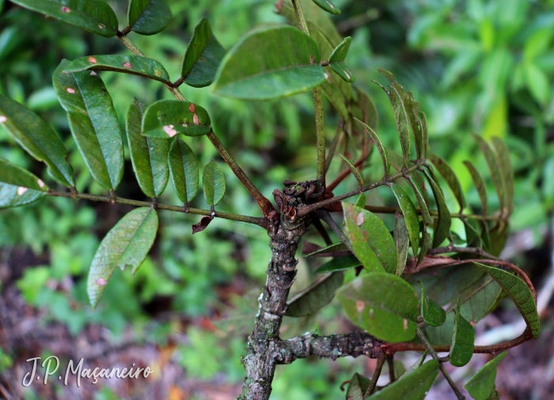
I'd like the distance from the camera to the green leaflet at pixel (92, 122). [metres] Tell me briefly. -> Depth: 0.211 meters.
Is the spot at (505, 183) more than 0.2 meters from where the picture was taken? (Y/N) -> Y
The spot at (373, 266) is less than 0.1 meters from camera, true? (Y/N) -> N
